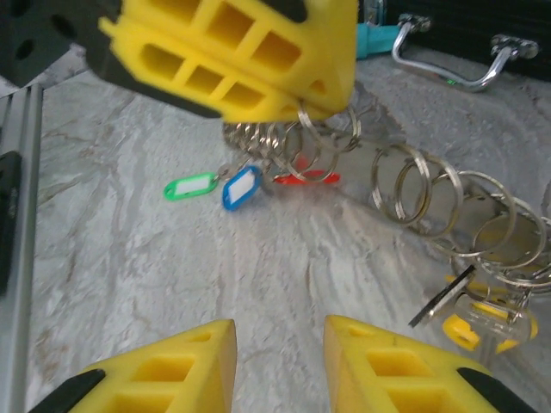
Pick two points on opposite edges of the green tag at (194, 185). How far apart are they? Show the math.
Actual size ≈ 4.8 cm
Endpoints: (164, 193), (217, 180)
Apparent size = √((217 − 164)² + (193 − 180)²) = 55 px
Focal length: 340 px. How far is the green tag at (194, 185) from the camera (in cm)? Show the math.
Distance = focal length × actual size ÷ apparent size = 340 × 4.8 ÷ 55 = 29.7 cm
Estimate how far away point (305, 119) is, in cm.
9.8
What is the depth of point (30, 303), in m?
0.246
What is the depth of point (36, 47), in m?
0.089
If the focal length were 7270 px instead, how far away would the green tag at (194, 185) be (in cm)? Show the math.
Distance = focal length × actual size ÷ apparent size = 7270 × 4.8 ÷ 55 = 634.5 cm
